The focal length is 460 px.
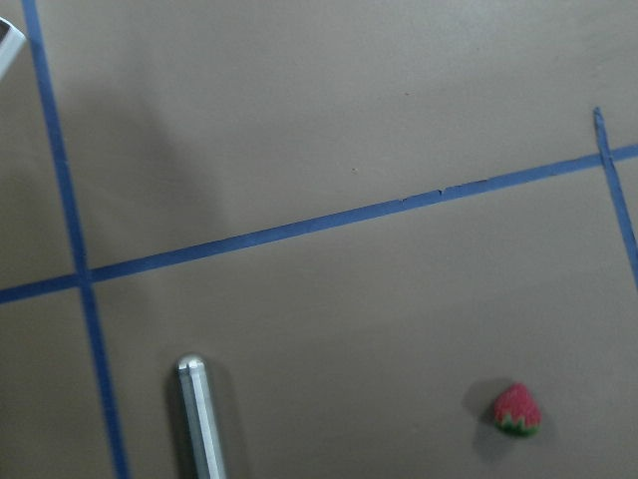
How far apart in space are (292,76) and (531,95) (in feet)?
0.608

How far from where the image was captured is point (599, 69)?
1.195 ft

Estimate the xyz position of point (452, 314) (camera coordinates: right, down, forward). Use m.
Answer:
(0.098, 0.053, 0.342)

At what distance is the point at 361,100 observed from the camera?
350mm

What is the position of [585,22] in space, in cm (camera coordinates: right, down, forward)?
(21.1, -17.4, 36.6)

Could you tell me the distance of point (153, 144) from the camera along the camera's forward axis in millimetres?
337

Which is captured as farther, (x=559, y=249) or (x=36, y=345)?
(x=559, y=249)

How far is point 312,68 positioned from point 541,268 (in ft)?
0.752

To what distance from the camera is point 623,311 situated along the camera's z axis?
1.150ft

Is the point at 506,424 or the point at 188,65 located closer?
the point at 506,424

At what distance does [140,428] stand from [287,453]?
0.342 ft

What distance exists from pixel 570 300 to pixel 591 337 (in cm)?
3.2

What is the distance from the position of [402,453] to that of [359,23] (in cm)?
32.0

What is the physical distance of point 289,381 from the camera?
33.1 centimetres

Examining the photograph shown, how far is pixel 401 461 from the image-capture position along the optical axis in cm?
33.2

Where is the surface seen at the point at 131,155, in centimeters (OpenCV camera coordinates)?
(-13.6, -6.3, 33.6)

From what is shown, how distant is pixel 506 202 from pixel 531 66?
110 mm

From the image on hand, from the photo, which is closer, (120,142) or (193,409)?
(193,409)

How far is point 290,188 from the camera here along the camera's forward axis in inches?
13.45

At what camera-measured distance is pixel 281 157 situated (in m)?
0.343

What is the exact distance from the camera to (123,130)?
0.336 meters
